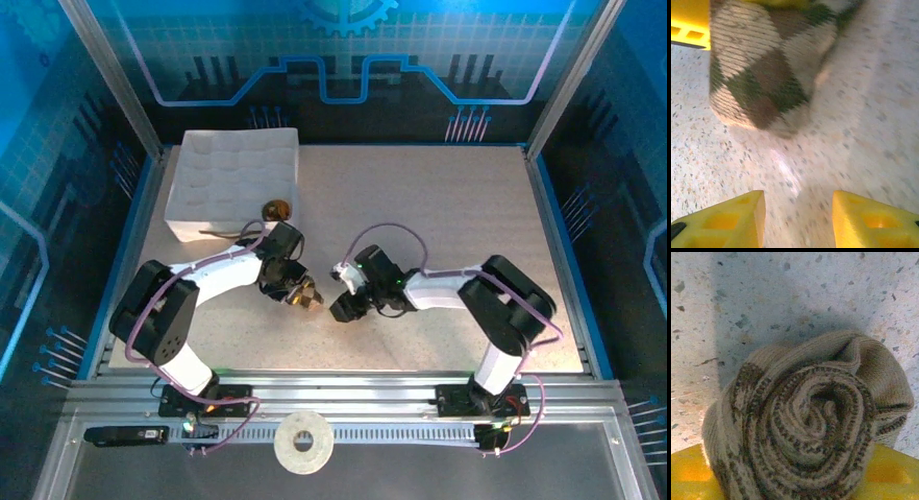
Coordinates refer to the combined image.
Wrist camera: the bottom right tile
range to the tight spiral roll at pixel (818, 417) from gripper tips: 1.1 inches.
